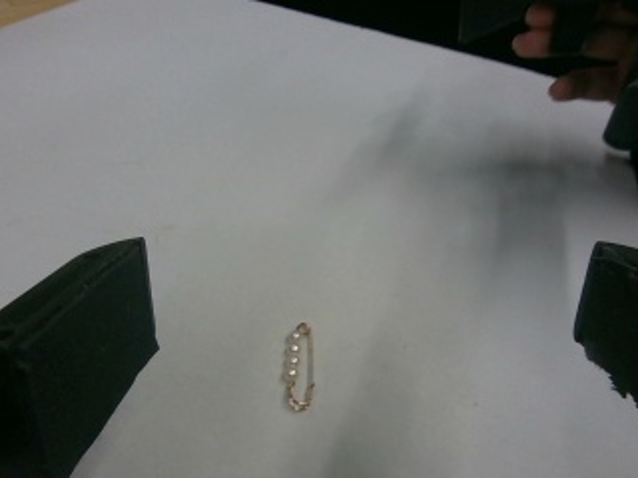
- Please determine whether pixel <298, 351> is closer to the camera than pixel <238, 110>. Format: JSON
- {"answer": true}
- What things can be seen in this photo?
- A gold-coloured safety pin with pearl-like beads, two black gripper fingers, and part of a hand near a dark object at the top right.
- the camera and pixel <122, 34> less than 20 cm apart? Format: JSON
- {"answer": false}
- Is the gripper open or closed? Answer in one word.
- Open
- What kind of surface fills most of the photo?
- A plain white flat surface
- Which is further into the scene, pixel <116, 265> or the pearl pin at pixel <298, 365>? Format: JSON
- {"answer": "pearl pin at pixel <298, 365>"}
